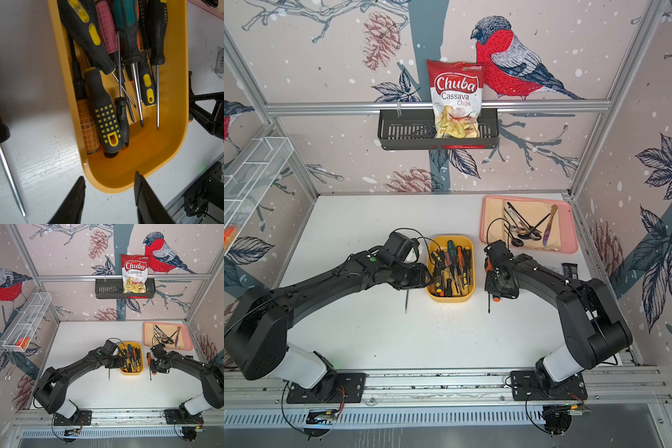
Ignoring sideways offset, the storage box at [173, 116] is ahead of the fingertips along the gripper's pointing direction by 10.4 centimeters.
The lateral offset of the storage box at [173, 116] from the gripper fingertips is 9.7 centimeters right.
